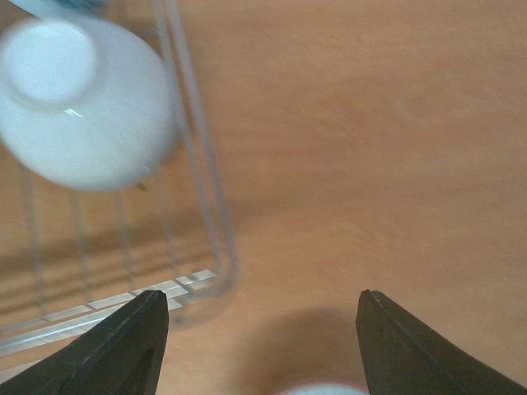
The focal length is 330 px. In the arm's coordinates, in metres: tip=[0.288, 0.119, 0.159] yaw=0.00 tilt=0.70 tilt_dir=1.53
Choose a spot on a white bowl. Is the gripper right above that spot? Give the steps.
White bowl: at (86, 118)
Spot straight below the gripper: (256, 290)
Offset right in the image: about -0.098 m
Offset up in the image: about 0.096 m
Image right, in the arm's axes = (cos(yaw), sin(yaw)) = (cos(0.00), sin(0.00)) = (1.000, 0.000)
Image up, in the arm's axes = (-sin(yaw), cos(yaw)) = (0.000, 1.000)
Move = offset right * image right + offset up * image up = -0.098 * (1.000, 0.000) + 0.096 * (0.000, 1.000) = (-0.098, 0.096) m
New position = tip + move = (0.288, 0.119) + (-0.098, 0.096) = (0.190, 0.215) m
Distance to move = sqrt((-0.098)^2 + 0.096^2) = 0.137 m
Lined up (within 0.02 m)? 0.137 >= 0.02, so no
